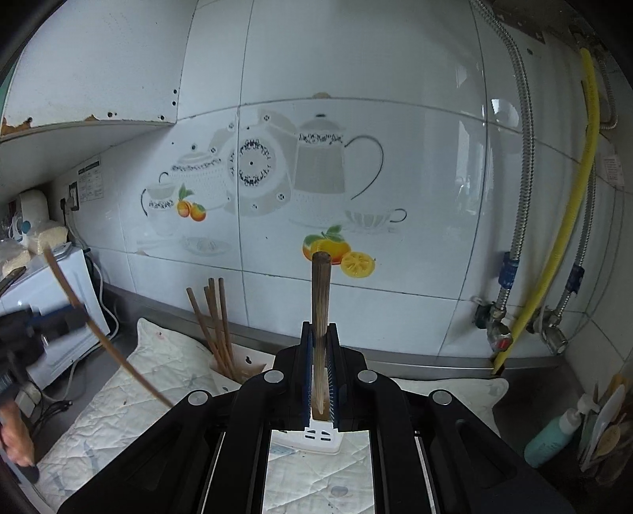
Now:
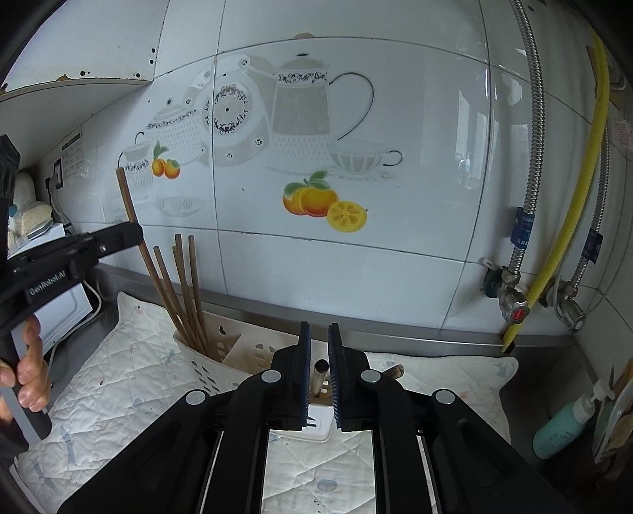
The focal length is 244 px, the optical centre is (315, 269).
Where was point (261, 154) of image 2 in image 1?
[283, 207]
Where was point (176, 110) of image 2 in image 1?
[201, 157]
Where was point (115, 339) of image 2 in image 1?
[136, 362]
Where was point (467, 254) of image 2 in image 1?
[460, 293]
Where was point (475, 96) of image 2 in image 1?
[472, 153]
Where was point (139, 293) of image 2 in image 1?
[160, 321]
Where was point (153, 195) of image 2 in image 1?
[178, 233]
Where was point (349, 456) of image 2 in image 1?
[358, 466]
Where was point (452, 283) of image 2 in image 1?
[447, 318]
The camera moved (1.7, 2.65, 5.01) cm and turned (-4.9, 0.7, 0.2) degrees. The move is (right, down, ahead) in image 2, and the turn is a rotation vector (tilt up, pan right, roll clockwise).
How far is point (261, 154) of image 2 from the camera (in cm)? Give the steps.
Match in image 1: (283, 207)
Lens distortion: too large to triangulate
Depth: about 25.8 cm
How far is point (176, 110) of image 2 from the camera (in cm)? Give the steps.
Match in image 1: (201, 157)
Lens distortion: too large to triangulate
Depth: about 24.5 cm
